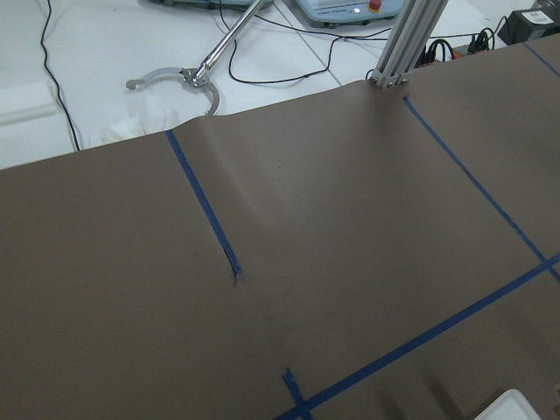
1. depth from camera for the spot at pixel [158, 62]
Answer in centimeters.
Approximately 80 cm
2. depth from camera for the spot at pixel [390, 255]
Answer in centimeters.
Approximately 53 cm
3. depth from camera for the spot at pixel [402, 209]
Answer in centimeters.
Approximately 58 cm
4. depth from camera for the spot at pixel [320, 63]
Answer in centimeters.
Approximately 89 cm
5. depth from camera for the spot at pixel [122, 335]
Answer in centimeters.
Approximately 42 cm
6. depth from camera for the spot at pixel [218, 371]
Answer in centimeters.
Approximately 42 cm
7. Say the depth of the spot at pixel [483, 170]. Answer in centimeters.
Approximately 65 cm
